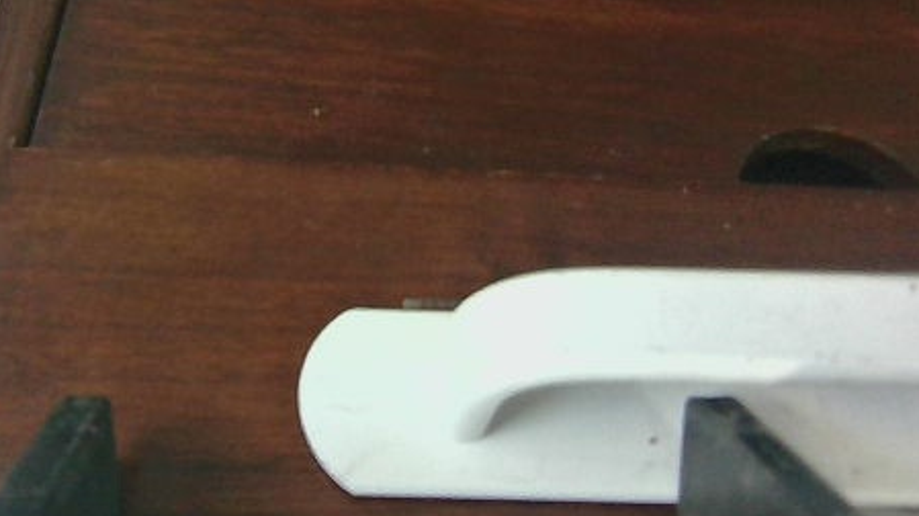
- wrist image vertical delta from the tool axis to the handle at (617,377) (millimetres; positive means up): +13
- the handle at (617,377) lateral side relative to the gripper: right
